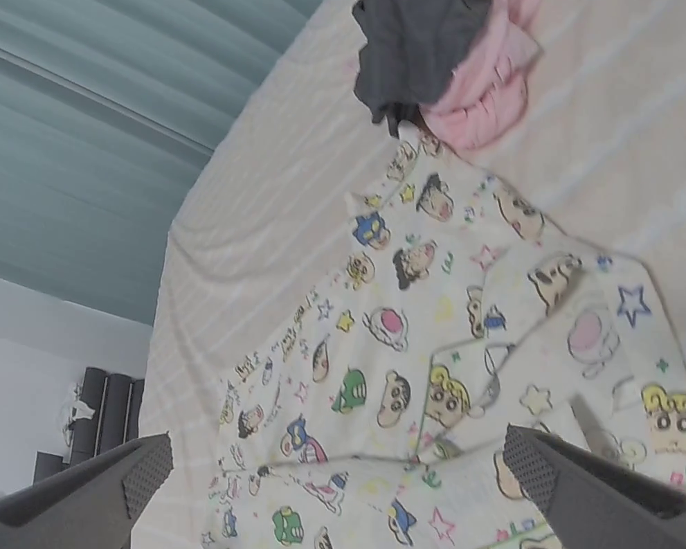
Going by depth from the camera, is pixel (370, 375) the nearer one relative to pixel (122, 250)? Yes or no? yes
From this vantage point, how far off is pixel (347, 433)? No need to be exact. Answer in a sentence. In this image, the depth of pixel (347, 433) is roughly 14 in.
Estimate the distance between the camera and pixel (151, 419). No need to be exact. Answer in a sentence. The camera's distance to pixel (151, 419) comes out to 36 in.
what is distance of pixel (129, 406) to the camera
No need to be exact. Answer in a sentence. The camera depth at pixel (129, 406) is 84 in.
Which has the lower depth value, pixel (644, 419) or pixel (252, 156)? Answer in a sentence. Comparing pixel (644, 419) and pixel (252, 156), the smaller distance from the camera belongs to pixel (644, 419).
